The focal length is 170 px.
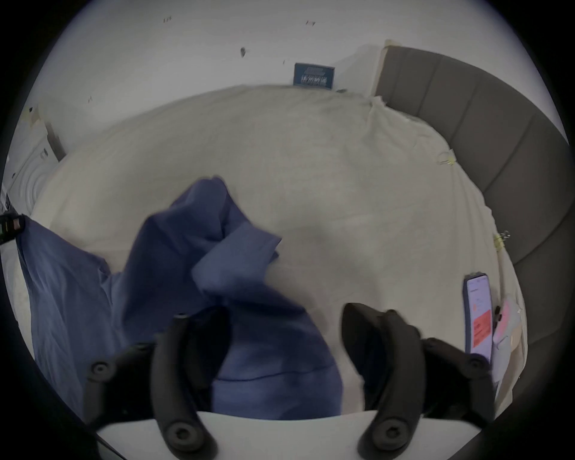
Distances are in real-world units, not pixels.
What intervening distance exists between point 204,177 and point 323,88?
0.748 metres

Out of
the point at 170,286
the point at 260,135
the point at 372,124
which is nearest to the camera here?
the point at 170,286

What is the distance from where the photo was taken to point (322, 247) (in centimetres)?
13.5

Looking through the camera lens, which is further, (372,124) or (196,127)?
(372,124)

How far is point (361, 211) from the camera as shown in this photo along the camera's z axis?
0.155 meters

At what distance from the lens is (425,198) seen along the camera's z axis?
6.69 inches

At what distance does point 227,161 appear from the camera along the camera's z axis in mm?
192

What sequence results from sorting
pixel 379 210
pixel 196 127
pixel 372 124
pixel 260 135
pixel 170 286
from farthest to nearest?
pixel 372 124, pixel 196 127, pixel 260 135, pixel 379 210, pixel 170 286

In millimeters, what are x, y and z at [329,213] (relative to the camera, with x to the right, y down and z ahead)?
(38, -15, 153)

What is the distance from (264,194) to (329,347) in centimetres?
14.5

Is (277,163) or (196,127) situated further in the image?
(196,127)

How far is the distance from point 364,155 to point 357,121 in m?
0.145

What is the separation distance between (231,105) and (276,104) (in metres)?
0.115

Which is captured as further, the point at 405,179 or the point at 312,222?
the point at 405,179

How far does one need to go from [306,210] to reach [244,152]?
121 mm

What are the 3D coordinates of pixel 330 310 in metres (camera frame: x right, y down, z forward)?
(0.030, 0.057, 0.110)

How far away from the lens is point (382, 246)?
5.36 inches

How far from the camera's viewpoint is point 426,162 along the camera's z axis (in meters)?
0.220

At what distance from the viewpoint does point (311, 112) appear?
296mm

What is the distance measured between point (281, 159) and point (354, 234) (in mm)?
123

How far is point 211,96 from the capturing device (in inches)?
16.76

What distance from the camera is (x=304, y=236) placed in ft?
0.461

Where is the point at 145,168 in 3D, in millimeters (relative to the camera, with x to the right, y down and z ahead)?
(-217, -94, 188)
